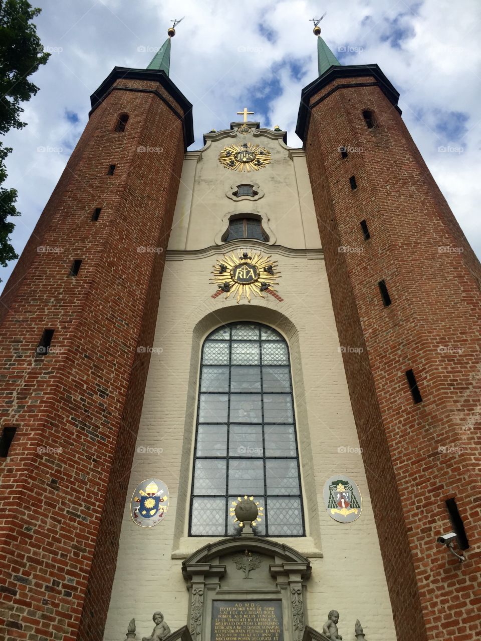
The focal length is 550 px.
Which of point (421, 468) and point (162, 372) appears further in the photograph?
point (162, 372)

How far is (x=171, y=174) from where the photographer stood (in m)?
15.8

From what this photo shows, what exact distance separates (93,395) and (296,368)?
4.92m

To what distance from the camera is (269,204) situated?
17172 mm

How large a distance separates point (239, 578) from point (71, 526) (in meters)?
2.82

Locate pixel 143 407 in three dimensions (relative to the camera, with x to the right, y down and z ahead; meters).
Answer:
(-2.00, 1.78, 11.30)

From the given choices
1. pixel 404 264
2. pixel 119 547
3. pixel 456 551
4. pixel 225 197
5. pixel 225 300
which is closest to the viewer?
pixel 456 551

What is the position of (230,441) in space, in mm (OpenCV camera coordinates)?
(-207, 2437, 11102)

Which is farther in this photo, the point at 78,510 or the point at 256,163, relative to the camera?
the point at 256,163

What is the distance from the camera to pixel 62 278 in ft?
35.7

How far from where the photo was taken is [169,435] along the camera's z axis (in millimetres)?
10859

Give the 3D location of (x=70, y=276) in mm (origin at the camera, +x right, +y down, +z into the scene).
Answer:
(-3382, -882, 10961)

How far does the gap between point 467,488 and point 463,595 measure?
4.43 ft

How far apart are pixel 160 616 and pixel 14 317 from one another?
223 inches

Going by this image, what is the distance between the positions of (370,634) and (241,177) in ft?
45.8

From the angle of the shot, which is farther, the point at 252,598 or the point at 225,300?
the point at 225,300

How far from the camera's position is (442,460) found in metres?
8.04

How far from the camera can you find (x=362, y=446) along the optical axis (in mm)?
10469

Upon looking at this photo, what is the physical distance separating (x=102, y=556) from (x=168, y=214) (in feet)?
31.3

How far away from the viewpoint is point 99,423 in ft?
29.5

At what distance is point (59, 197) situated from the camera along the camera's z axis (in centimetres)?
1397

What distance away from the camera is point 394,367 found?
9703mm

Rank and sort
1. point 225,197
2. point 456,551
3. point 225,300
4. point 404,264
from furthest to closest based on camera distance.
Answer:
point 225,197
point 225,300
point 404,264
point 456,551
